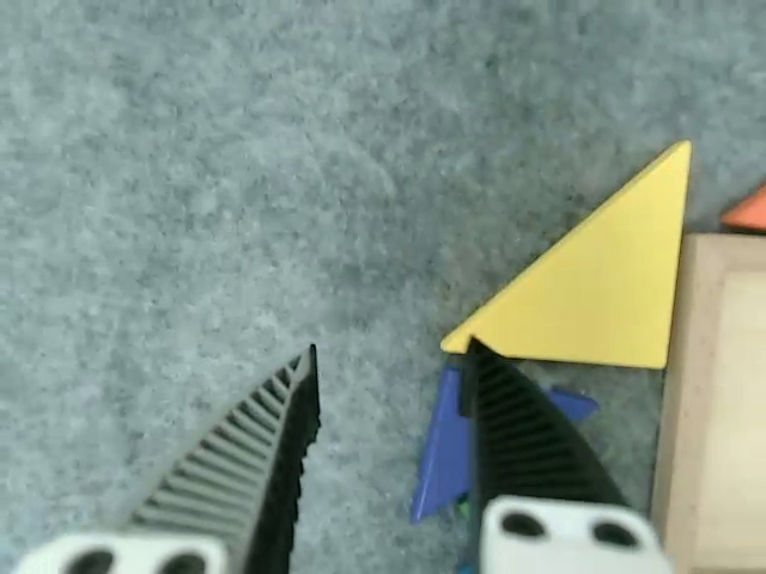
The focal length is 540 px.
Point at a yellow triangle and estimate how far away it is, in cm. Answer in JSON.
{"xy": [591, 301], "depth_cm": 16.1}
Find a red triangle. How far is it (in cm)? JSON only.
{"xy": [748, 214], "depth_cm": 16.6}
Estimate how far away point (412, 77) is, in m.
0.163
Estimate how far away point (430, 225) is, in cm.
16.5
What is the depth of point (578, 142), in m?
0.167
